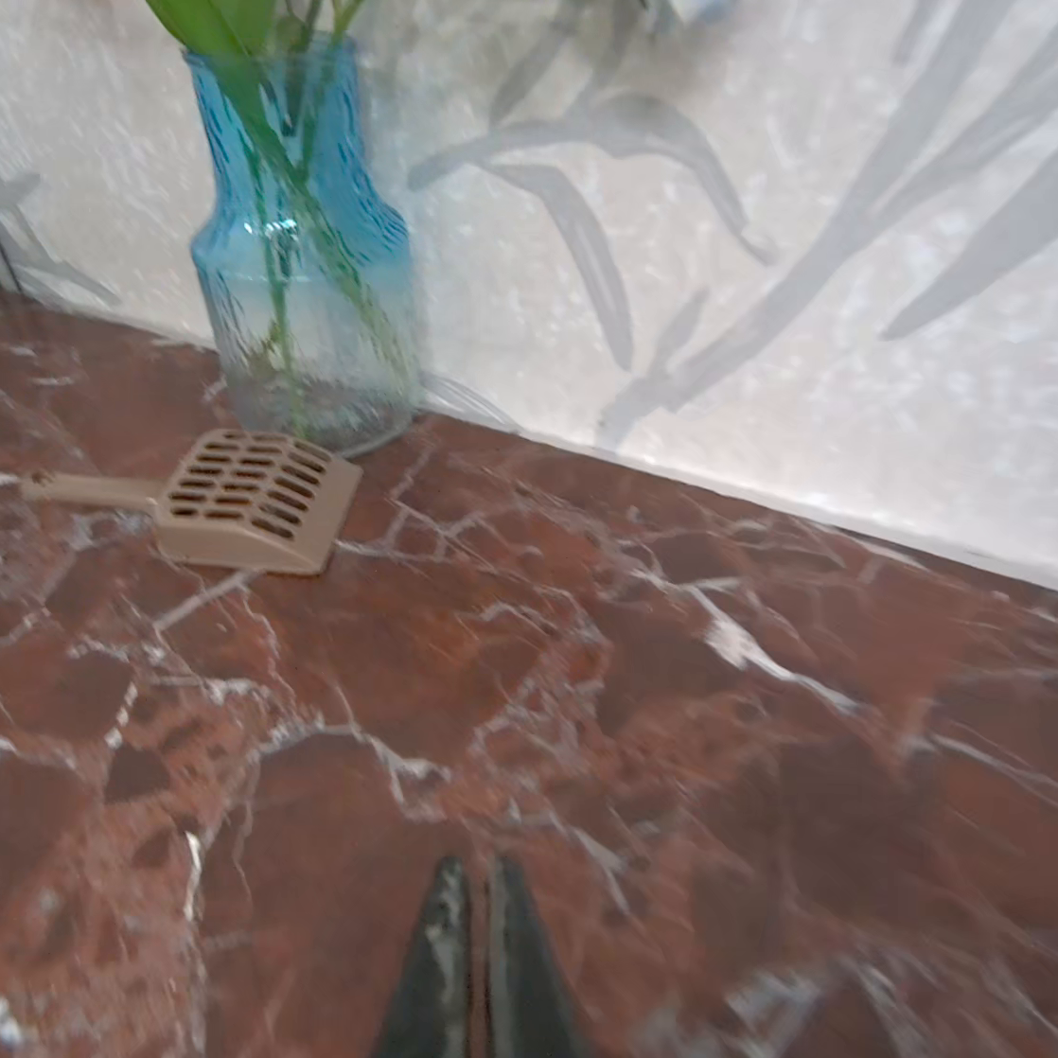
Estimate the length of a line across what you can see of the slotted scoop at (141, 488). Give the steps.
Actual span ≈ 20.0 cm
Endpoints: (24, 477), (348, 510)
Apparent span = √((348 − 24)² + (510 − 477)²) = 326 px
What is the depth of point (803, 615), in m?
0.32
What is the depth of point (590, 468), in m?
0.39
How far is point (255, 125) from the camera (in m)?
0.32
